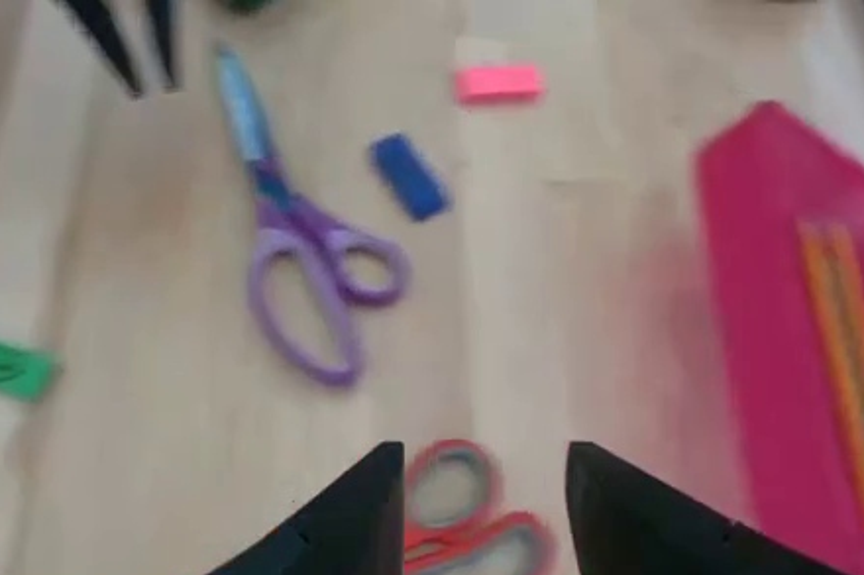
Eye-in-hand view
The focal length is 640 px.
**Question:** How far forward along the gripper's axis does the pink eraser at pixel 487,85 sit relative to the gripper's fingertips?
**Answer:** 29.5 centimeters

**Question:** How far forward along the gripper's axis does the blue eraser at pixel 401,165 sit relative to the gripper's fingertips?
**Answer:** 25.0 centimeters

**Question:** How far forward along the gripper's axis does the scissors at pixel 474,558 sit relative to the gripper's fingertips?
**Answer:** 12.7 centimeters

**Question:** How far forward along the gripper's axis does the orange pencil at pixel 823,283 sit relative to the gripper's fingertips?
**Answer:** 23.4 centimeters

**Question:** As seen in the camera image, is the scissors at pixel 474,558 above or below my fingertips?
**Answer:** below

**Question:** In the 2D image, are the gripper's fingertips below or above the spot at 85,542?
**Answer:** above

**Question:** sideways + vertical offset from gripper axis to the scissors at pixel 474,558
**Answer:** right by 1.1 centimeters, down by 11.9 centimeters

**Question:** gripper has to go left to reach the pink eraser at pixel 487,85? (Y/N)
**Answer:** N

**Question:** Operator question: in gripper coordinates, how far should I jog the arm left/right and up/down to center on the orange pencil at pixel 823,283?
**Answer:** right by 20.3 centimeters, down by 2.5 centimeters

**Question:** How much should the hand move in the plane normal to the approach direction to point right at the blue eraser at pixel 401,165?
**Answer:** left by 2.2 centimeters, up by 3.3 centimeters

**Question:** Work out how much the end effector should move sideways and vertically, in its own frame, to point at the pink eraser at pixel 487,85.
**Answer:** right by 2.6 centimeters, up by 7.4 centimeters

